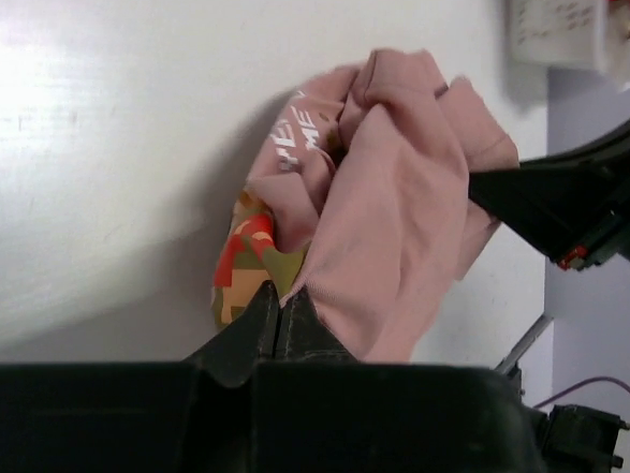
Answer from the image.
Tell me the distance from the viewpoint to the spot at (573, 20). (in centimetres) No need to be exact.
46 centimetres
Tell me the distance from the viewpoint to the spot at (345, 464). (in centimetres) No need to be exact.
3 centimetres
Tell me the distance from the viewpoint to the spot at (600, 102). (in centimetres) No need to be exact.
66 centimetres
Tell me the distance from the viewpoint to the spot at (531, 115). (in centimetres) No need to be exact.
62 centimetres
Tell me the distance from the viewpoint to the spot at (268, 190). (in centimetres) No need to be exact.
19 centimetres
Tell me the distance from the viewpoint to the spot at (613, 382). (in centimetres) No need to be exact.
74 centimetres
